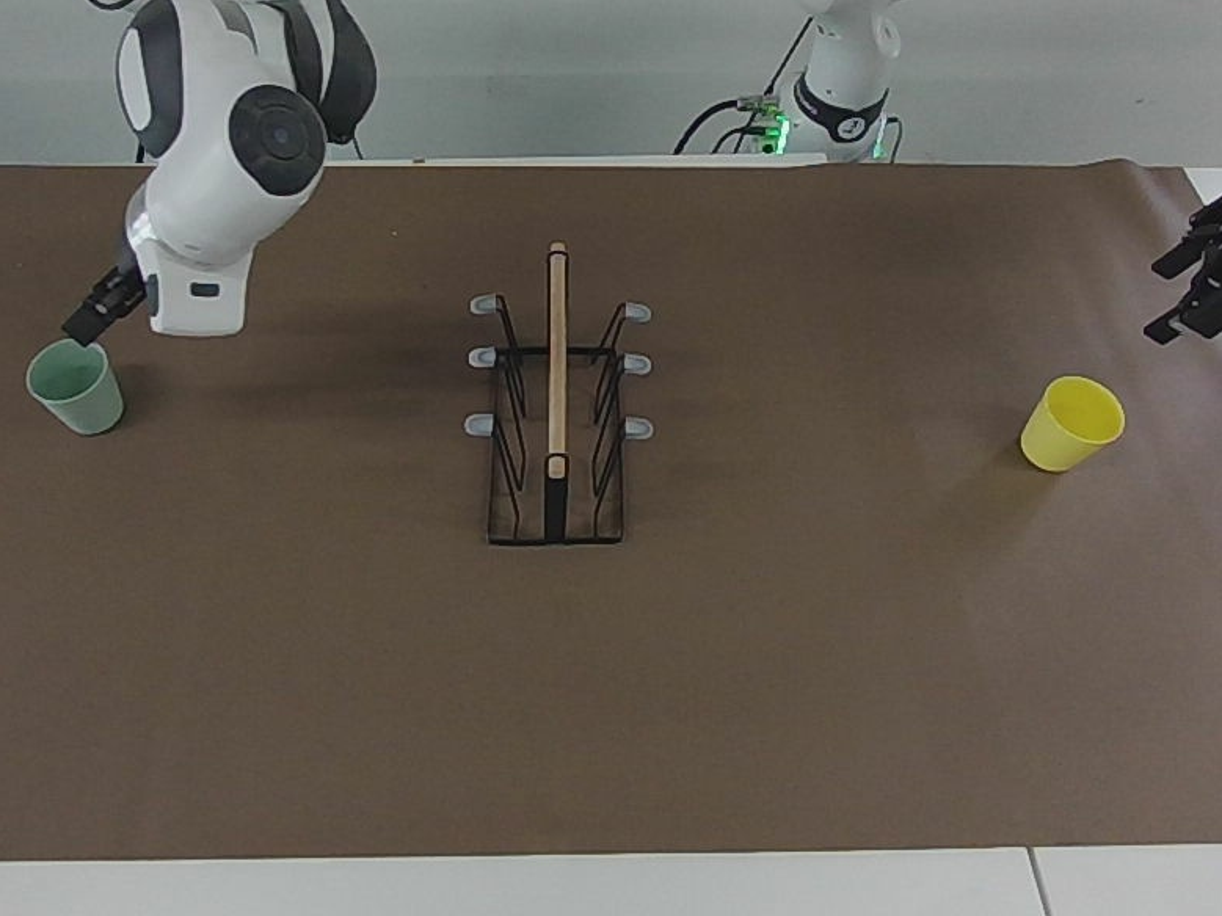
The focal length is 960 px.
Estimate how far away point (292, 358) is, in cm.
106.6
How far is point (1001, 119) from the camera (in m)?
2.046
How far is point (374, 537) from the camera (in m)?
0.944
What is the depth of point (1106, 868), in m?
0.786
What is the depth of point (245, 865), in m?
0.775
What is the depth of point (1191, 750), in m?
0.841
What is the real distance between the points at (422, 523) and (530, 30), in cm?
116.3
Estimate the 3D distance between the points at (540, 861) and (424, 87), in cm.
149.0
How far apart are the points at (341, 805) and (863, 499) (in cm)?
56.9
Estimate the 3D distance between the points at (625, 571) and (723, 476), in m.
0.151
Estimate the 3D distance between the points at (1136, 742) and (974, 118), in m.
1.514
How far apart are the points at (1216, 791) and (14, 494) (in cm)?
113.6
